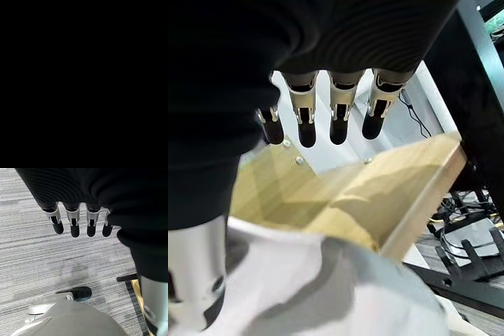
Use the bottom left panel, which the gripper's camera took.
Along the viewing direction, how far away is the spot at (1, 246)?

21.8 in.

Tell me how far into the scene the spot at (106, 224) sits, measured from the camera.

6.9 in.

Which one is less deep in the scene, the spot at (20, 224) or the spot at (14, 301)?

The spot at (14, 301).

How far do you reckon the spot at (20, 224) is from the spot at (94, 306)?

22.9 in.

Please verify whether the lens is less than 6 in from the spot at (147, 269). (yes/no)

Yes.

